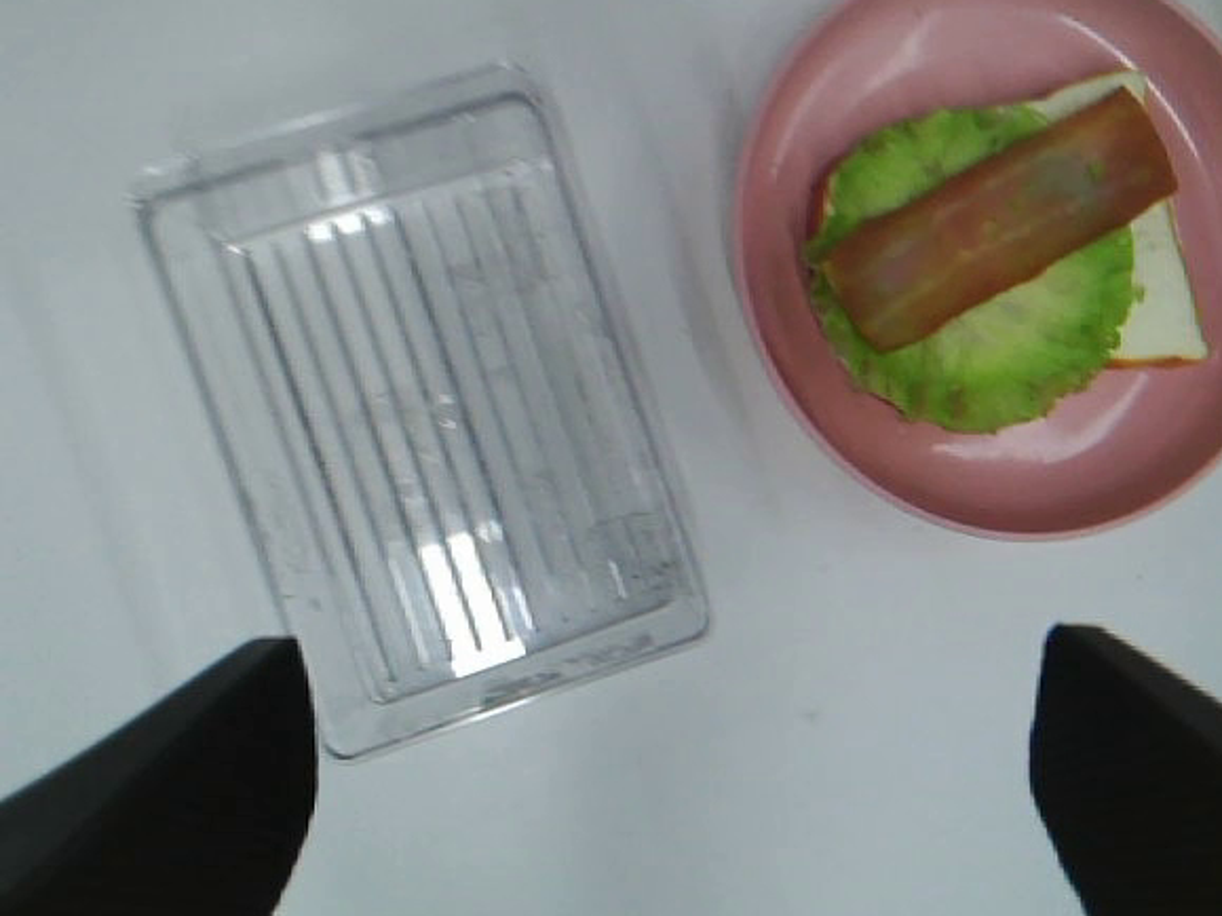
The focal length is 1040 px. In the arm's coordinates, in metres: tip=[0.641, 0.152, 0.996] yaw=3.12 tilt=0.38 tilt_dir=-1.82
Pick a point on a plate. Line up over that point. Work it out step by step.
Plate: at (921, 43)
Going straight down, the gripper lands at: (591, 520)
Offset right in the picture: about 0.119 m
Offset up in the picture: about 0.180 m
Picture right, in the arm's axes = (cos(yaw), sin(yaw)) = (cos(3.12), sin(3.12)) = (-1.000, 0.022)
Picture up, in the arm's axes = (-sin(yaw), cos(yaw)) = (-0.022, -1.000)
Move = offset right * picture right + offset up * picture up = 0.119 * (-1.000, 0.022) + 0.180 * (-0.022, -1.000) = (-0.123, -0.177) m
Goal = tip + move = (0.641, 0.152) + (-0.123, -0.177) = (0.518, -0.025) m
Length of the move = sqrt((-0.123)^2 + (-0.177)^2) = 0.216 m
Lined up already (within 0.02 m)? 0.216 >= 0.02, so no
